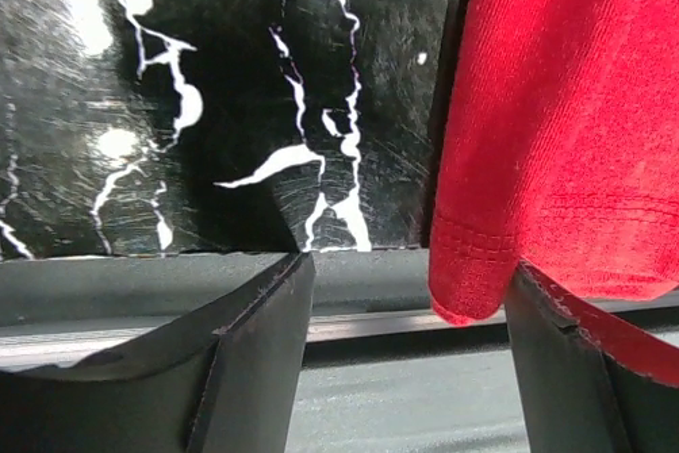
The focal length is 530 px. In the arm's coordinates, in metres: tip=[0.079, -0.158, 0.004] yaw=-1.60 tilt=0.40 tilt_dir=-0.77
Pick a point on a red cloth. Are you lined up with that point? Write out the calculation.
Red cloth: pixel (644, 145)
Going straight down, the gripper lands at: (406, 272)
Gap right in the image ≈ 0.066 m
Gap up in the image ≈ 0.034 m
Image right, in the arm's axes = (cos(yaw), sin(yaw)) = (cos(-1.60), sin(-1.60)) = (-0.029, -1.000)
Image up, in the arm's axes = (-sin(yaw), cos(yaw)) = (1.000, -0.029)
Move = gap right × image right + gap up × image up = 0.066 × (-0.029, -1.000) + 0.034 × (1.000, -0.029) = (0.032, -0.067) m
Goal = tip + move = (0.079, -0.158) + (0.032, -0.067) = (0.111, -0.225) m
Distance to move = √(0.032² + (-0.067)²) = 0.074 m
Lined up (within 0.02 m)? 0.074 ≥ 0.02, so no
